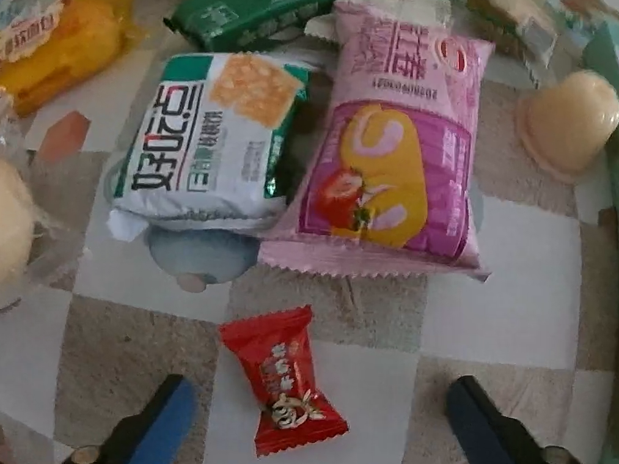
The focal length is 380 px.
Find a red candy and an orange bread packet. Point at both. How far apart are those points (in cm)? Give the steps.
Red candy: at (282, 379), depth ≈ 10.7 cm
Orange bread packet: at (54, 47), depth ≈ 12.0 cm
Offset in the image plane ≈ 17.8 cm
Depth offset = 12.0 - 10.7 = 1.3 cm
Distance = √(offset in the image plane² + depth offset²) = √(17.8² + 1.3²) = 17.8 cm
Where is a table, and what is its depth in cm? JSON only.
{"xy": [371, 334], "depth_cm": 12.5}
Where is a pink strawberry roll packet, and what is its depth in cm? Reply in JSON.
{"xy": [396, 151], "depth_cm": 9.8}
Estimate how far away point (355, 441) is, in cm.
11.8
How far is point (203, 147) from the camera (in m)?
0.110
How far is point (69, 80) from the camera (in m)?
0.141
